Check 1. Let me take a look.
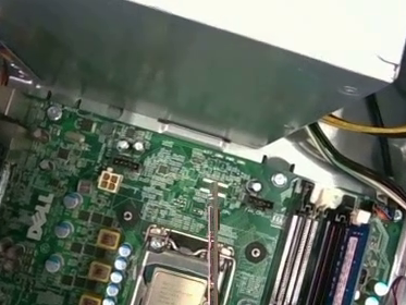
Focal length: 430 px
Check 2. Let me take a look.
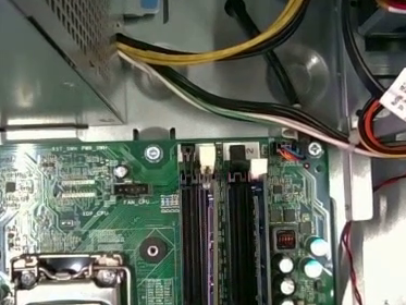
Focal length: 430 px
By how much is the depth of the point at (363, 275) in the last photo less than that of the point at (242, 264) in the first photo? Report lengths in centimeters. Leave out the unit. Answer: 3.7
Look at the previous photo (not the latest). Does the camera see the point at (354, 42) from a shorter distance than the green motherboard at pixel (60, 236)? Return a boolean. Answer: true
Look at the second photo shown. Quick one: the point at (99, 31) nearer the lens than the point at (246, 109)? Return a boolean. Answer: true
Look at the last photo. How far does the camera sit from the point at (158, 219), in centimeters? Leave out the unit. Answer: 19.2
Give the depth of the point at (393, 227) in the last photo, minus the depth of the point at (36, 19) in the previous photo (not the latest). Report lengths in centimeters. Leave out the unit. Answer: 7.2
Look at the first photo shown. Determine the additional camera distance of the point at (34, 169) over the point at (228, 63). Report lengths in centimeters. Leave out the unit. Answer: 10.7
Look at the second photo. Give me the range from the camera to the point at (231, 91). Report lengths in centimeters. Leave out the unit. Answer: 20.8
